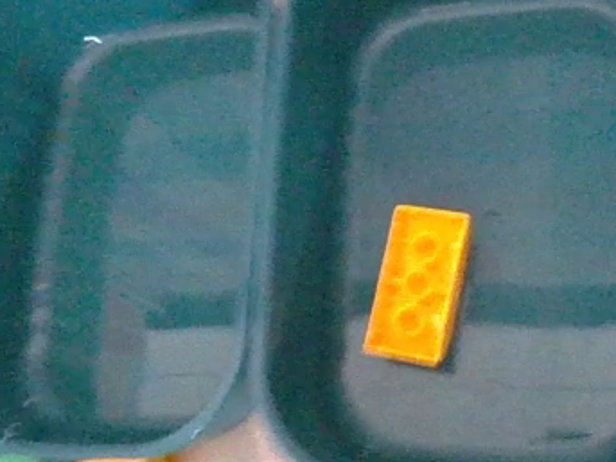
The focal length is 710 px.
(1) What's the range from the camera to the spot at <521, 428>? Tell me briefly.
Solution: The distance between the lens and the spot at <521, 428> is 28.0 cm.
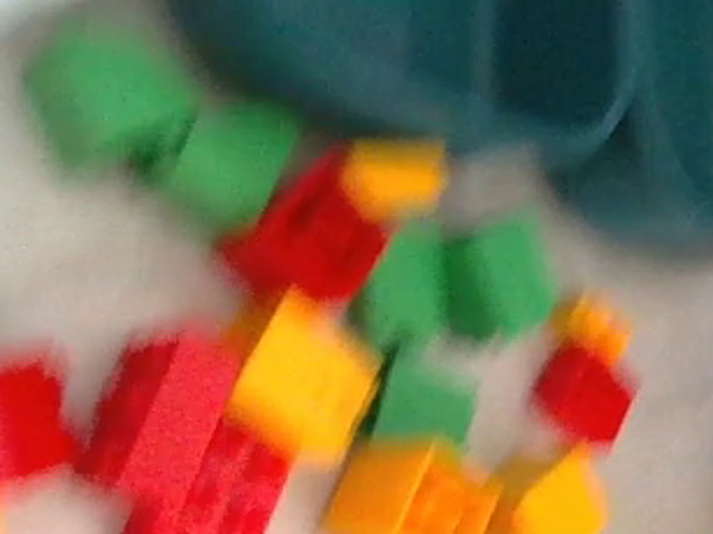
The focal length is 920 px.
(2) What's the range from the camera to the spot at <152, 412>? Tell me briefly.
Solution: The distance between the lens and the spot at <152, 412> is 23.4 cm.
